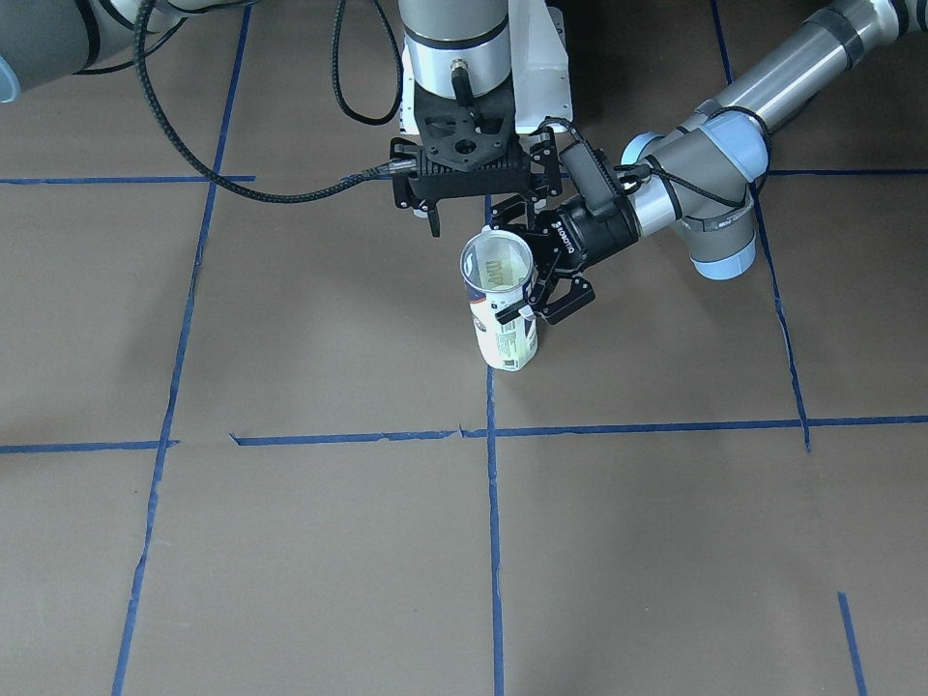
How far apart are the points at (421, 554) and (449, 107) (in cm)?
50.7
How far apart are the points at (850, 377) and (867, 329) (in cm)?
8.2
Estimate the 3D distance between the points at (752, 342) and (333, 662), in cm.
64.4
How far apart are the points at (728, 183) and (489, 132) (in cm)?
28.6
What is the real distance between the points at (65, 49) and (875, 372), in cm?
98.5
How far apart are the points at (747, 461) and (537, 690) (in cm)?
36.6
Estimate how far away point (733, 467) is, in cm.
82.9
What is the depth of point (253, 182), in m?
0.966
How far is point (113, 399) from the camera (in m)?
0.831
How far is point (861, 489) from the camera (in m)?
0.824
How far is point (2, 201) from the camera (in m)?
0.936
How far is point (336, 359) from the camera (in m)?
0.868
